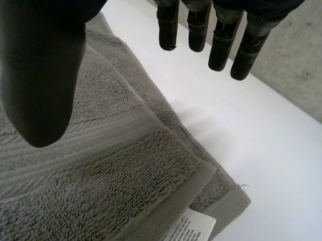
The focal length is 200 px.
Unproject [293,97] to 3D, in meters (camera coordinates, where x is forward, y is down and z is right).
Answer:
(0.527, -0.057, 0.360)

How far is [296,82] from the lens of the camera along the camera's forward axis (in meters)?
0.52

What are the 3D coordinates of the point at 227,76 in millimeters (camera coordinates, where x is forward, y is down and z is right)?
(482, -103, 167)

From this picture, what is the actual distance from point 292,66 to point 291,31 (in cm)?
8.6

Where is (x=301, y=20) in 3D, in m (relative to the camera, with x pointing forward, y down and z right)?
(0.479, -0.241, 0.347)

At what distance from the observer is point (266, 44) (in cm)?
54.2

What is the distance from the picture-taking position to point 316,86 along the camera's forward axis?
489 millimetres

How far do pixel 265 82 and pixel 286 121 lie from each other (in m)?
0.18

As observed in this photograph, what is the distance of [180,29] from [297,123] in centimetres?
43.3

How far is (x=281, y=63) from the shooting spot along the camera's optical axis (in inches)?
20.79

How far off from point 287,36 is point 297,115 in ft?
0.68

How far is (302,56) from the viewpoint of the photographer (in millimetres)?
494

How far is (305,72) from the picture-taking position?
497mm

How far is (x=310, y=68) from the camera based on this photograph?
48.9 cm

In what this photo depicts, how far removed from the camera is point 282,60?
0.52 meters

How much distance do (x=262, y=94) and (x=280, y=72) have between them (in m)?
0.12

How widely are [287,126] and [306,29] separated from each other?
25.6 centimetres

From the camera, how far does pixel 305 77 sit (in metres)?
0.50
